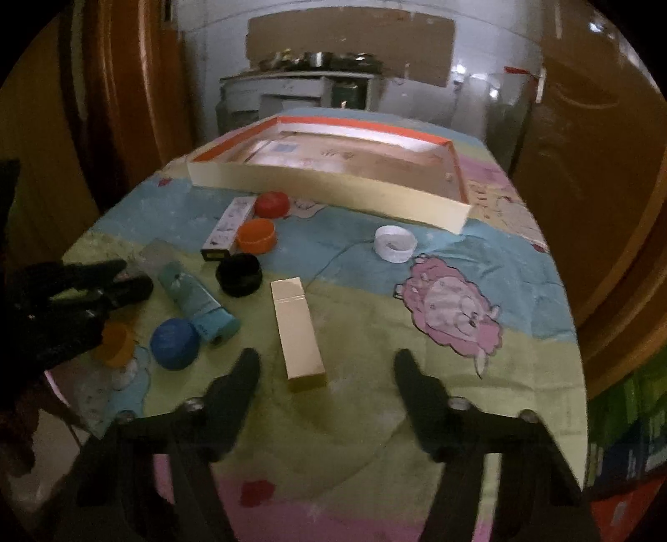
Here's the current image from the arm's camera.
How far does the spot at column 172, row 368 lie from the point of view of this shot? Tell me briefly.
Roughly 11.9 centimetres from the viewpoint.
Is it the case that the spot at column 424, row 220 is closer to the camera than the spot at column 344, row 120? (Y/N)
Y
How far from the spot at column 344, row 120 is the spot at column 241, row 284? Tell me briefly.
About 34.6 centimetres, straight-line.
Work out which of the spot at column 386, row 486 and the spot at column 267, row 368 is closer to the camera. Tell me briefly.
The spot at column 386, row 486.
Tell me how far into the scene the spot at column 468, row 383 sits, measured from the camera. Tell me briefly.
Its depth is about 12.0 centimetres.
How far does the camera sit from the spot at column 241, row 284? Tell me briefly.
Estimated at 15.3 centimetres.
